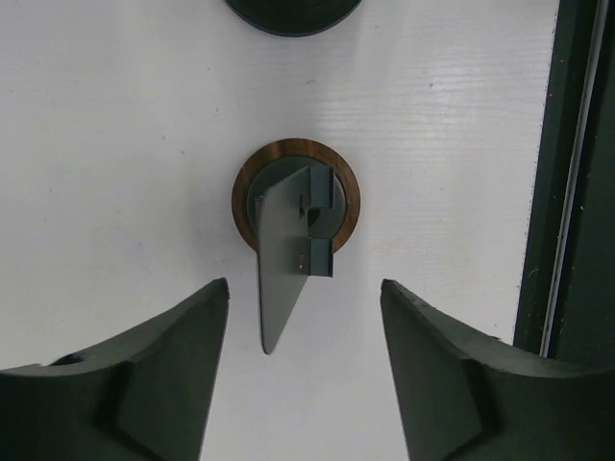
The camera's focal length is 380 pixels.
Looking down from my wrist, is the phone stand at column 341, row 192 off to my left? Answer yes or no.
no

tcp to the phone stand at column 341, row 192 along the approach axis, how far
Estimated 11.4 centimetres.

